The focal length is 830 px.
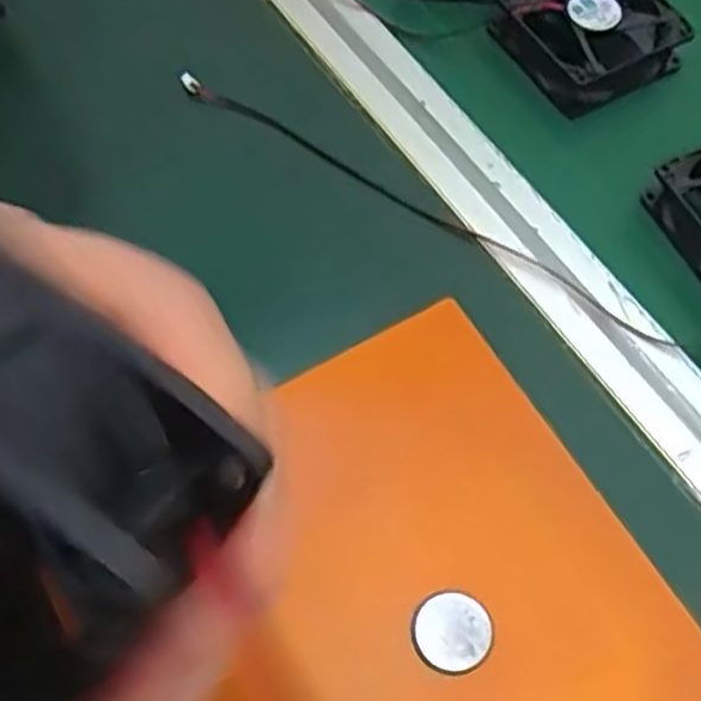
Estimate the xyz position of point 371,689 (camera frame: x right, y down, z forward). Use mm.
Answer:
(8, 121, 286)

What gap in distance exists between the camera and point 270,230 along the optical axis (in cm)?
60.2

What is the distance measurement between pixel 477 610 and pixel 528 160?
351 mm

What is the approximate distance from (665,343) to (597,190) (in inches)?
8.66

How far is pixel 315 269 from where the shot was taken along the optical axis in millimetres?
630

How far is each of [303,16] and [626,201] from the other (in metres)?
0.253

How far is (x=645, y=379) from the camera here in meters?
0.370

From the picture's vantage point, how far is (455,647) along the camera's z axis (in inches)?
11.57

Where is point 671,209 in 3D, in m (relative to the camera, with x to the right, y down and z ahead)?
(0.160, -0.069, 0.410)

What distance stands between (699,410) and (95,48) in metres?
0.440

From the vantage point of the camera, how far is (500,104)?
20.67 inches

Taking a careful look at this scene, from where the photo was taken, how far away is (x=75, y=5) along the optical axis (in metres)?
0.546

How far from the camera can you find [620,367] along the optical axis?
373mm

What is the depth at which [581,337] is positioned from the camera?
1.258 feet

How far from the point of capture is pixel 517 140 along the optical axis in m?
0.549

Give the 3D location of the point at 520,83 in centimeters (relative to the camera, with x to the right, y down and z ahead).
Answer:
(10.3, -15.8, 50.2)
